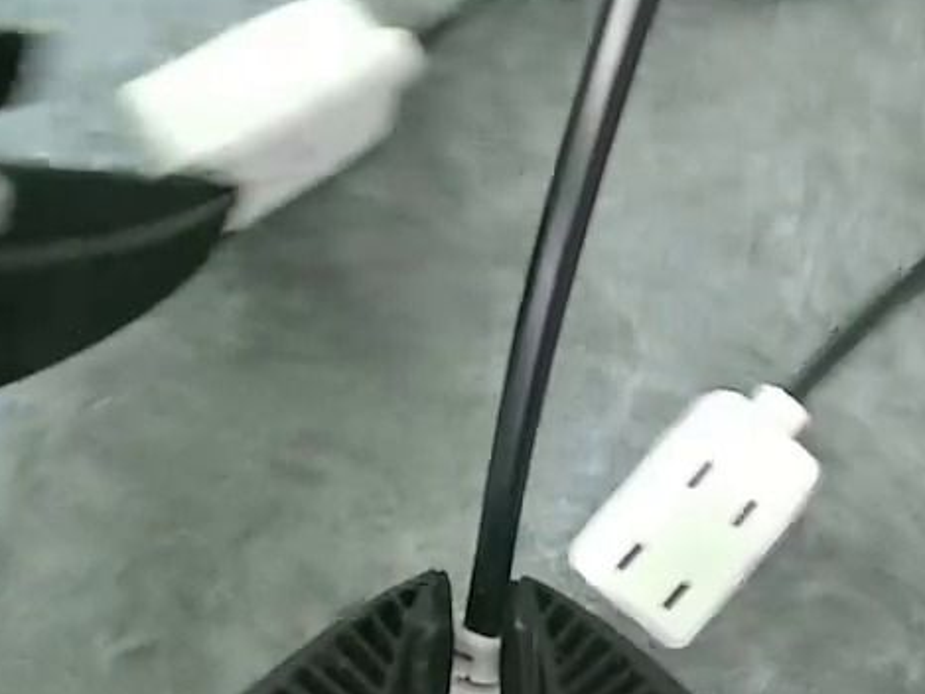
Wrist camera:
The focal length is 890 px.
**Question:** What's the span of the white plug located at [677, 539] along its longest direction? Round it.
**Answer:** 6 cm

